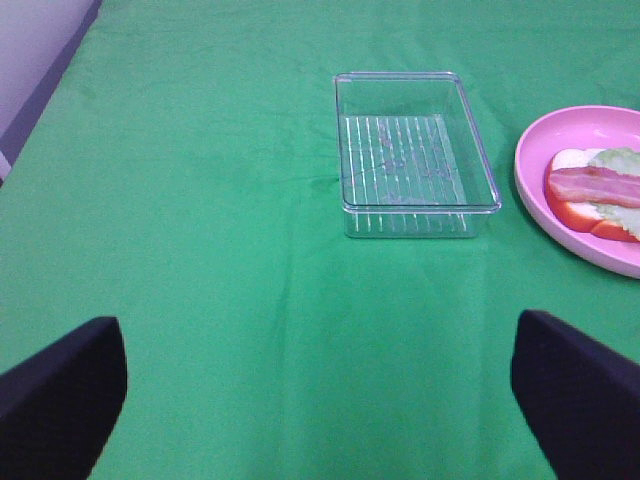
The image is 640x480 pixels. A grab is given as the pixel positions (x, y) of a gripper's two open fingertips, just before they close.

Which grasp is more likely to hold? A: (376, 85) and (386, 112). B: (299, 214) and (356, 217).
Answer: A

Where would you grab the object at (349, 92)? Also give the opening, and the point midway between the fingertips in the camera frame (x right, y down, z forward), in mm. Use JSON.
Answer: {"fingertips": [[443, 153], [489, 154]], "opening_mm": 46, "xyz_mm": [148, -64, 494]}

